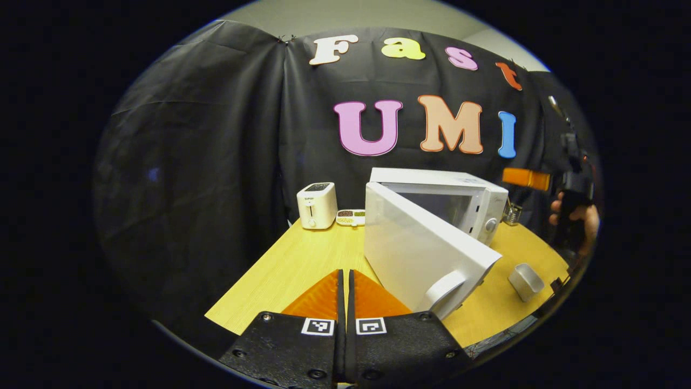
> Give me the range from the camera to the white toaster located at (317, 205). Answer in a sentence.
The distance from the camera to the white toaster located at (317, 205) is 59.7 centimeters.
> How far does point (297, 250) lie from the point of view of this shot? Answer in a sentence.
The camera's distance to point (297, 250) comes out to 49.2 centimeters.
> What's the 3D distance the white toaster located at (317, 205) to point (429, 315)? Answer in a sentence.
Between the white toaster located at (317, 205) and point (429, 315), the distance is 55.5 centimeters.
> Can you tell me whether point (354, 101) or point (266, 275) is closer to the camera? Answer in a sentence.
Comparing point (354, 101) with point (266, 275), the nearer to the camera is point (266, 275).
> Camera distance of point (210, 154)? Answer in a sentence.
The depth of point (210, 154) is 43.3 centimeters.
